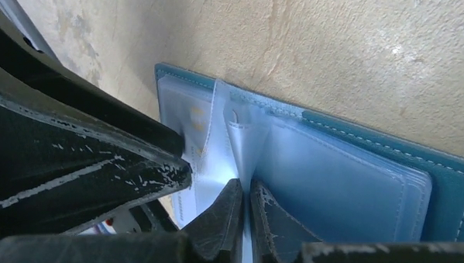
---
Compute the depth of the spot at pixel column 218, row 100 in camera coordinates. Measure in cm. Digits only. 14.8
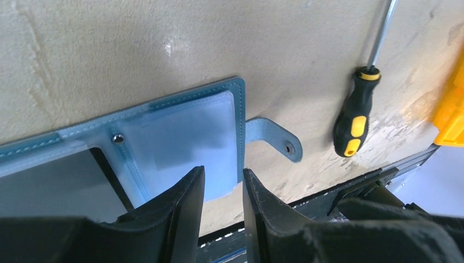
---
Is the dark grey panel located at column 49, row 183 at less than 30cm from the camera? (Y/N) Y.
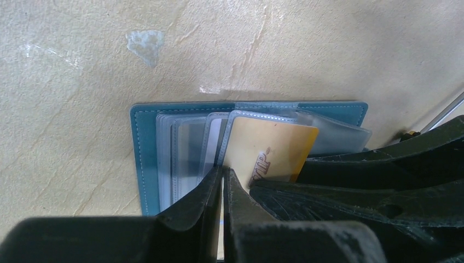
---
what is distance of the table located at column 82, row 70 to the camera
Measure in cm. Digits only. 10.7
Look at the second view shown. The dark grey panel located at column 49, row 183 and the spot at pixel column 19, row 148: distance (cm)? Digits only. 2.2
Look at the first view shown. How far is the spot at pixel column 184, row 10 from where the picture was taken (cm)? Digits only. 15.4
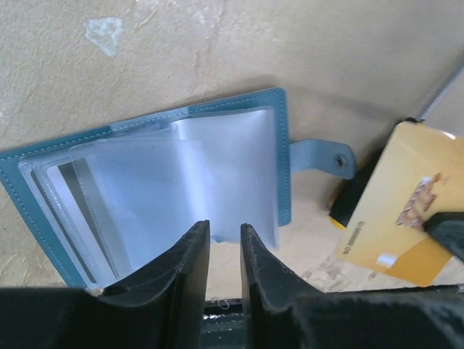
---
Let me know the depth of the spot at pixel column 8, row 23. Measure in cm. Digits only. 13.3
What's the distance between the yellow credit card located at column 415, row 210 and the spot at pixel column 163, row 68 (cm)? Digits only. 14.6
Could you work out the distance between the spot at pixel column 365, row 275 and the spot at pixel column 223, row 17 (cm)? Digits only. 31.4
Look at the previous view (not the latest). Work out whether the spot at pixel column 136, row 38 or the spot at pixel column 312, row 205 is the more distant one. spot at pixel column 312, row 205
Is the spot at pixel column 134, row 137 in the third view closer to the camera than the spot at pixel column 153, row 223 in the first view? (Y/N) Y.
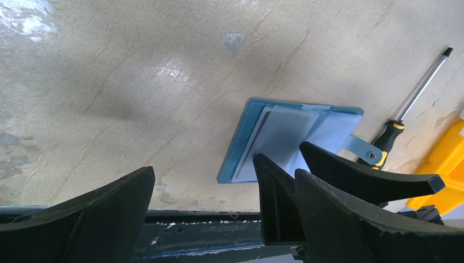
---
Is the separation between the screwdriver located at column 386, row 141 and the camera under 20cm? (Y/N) N.
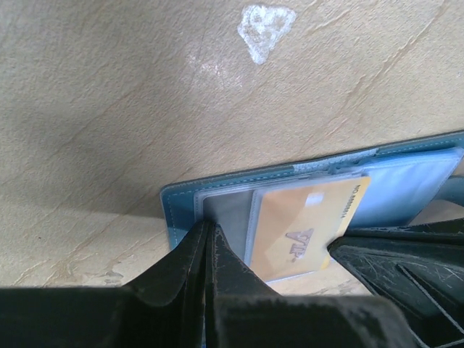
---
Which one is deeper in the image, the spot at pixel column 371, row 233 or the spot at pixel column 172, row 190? spot at pixel column 371, row 233
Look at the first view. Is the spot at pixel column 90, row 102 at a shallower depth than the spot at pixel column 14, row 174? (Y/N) N.
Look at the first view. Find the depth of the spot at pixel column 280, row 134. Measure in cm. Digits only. 12.7
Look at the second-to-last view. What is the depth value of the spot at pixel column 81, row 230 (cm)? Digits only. 7.7
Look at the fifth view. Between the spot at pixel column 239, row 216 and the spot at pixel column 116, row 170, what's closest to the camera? spot at pixel column 116, row 170
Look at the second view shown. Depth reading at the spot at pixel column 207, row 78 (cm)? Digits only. 13.5
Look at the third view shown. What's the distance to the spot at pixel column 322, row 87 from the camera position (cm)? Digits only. 15.6
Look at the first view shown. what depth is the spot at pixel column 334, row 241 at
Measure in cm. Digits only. 11.9
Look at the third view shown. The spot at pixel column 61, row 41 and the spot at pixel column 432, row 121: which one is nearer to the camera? spot at pixel column 61, row 41
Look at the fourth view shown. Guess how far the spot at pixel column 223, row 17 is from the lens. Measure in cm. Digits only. 16.3
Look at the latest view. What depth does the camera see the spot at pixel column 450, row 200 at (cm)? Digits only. 20.1
